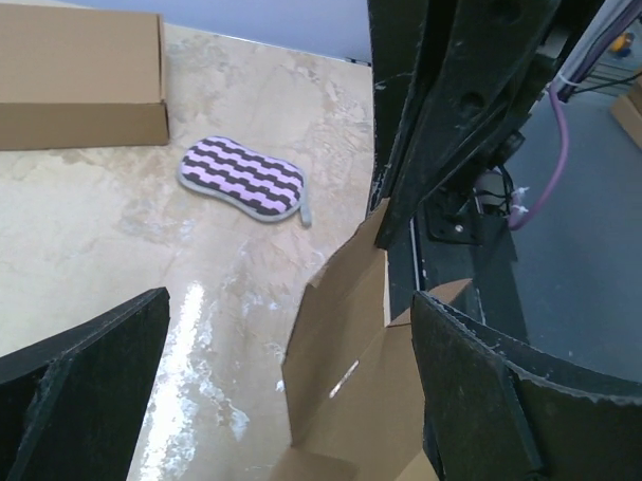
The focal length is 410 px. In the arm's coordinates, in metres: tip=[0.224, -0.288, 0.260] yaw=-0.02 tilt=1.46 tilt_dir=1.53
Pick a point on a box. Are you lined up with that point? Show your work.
Box: pixel (60, 76)
Where the gripper would land if lowered straight down: (253, 426)
Gap right in the image ~ -0.238 m
Gap up in the image ~ 0.330 m
Image right, in the arm's axes = (cos(yaw), sin(yaw)) = (cos(-0.02), sin(-0.02)) = (1.000, -0.020)
Image up, in the arm's axes = (-sin(yaw), cos(yaw)) = (0.020, 1.000)
Move = gap right * image right + gap up * image up = -0.238 * (1.000, -0.020) + 0.330 * (0.020, 1.000) = (-0.231, 0.335) m
Target = tip + move = (0.224, -0.288) + (-0.231, 0.335) = (-0.007, 0.047) m
Length of the move = sqrt((-0.231)**2 + 0.335**2) = 0.407 m
Lined up (within 0.02 m)? 0.407 >= 0.02, so no
